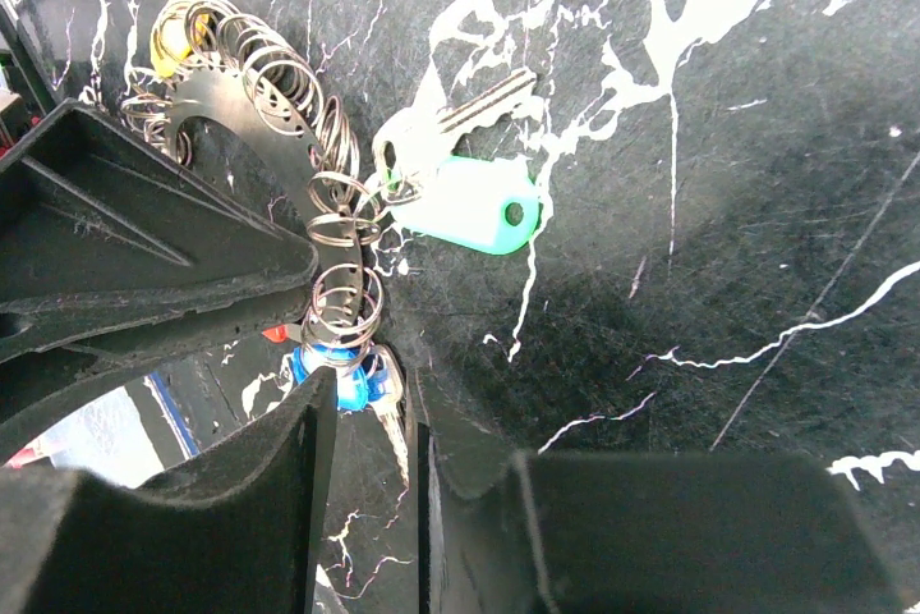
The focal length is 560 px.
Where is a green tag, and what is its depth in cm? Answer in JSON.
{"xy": [477, 207], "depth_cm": 14.1}
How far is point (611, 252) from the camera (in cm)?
12.2
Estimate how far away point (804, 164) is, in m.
0.095
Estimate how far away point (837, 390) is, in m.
0.099
